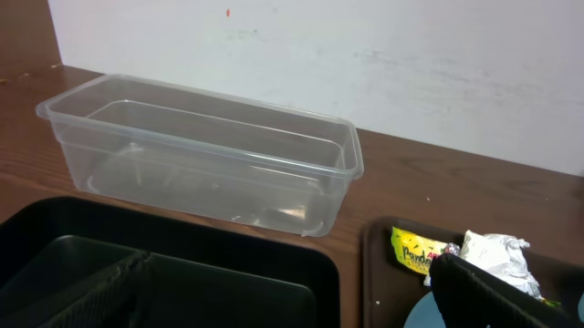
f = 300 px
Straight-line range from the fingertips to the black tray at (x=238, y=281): 19.3 cm.
